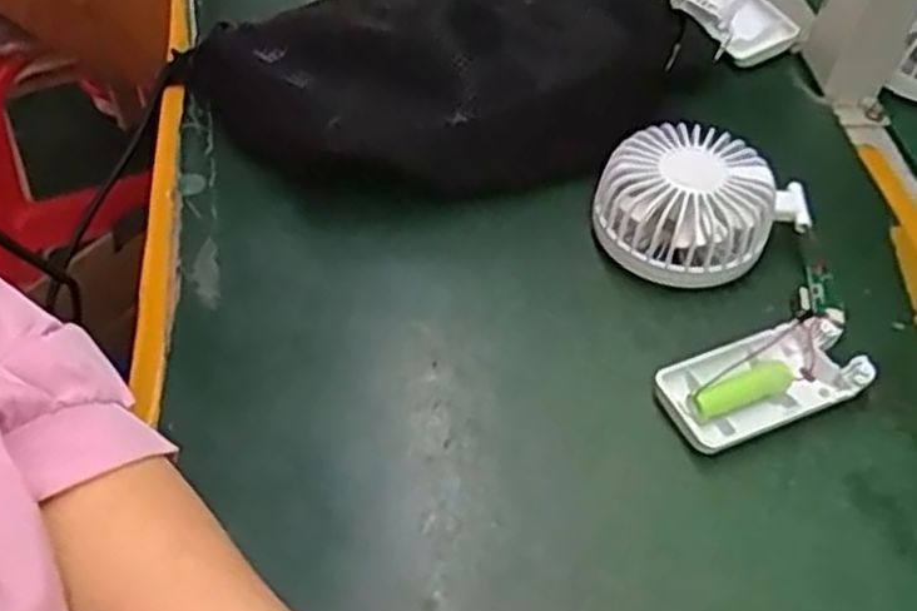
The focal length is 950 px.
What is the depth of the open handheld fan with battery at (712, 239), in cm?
46.4
